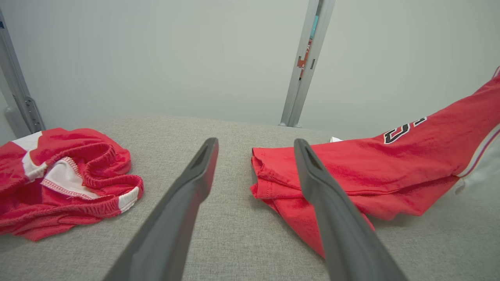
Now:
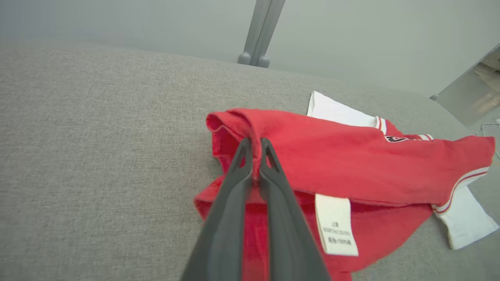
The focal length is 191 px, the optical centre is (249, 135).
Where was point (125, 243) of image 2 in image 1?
[228, 207]
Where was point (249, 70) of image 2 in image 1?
[288, 128]
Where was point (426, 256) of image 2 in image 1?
[456, 250]
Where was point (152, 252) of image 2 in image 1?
[243, 213]
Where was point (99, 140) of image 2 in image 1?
hidden
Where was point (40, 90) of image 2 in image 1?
[171, 136]
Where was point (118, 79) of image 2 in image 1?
[211, 132]
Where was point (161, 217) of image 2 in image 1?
[246, 197]
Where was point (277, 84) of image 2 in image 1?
[310, 136]
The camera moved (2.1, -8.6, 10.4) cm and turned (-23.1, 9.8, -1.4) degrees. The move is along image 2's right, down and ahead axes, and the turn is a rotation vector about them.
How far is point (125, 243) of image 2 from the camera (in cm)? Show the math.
In image 1: (228, 207)
Lens distortion: small
Corrected for the turn = (228, 207) rotated by (23.1, -9.8, 1.4) degrees = (195, 127)
Shift in y = 127 - 243 = -116 px
Pixels from centre = 127 - 135 = -8 px
Depth = (focal length * move down - pixels from centre * move ahead) / shift = (191 * (-8.6) - (-8) * 10.4) / (-116) = (-1642.6 - (-83.2)) / (-116) = -1559.4 / (-116) = 13.4 cm
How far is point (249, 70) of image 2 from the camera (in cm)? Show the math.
In image 1: (288, 128)
Lens distortion: small
Corrected for the turn = (288, 128) rotated by (23.1, -9.8, 1.4) degrees = (258, 47)
Shift in y = 47 - 70 = -23 px
Pixels from centre = 47 - 135 = -88 px
Depth = (focal length * move down - pixels from centre * move ahead) / shift = (191 * (-8.6) - (-88) * 10.4) / (-23) = (-1642.6 - (-915.2)) / (-23) = -727.4 / (-23) = 31.6 cm
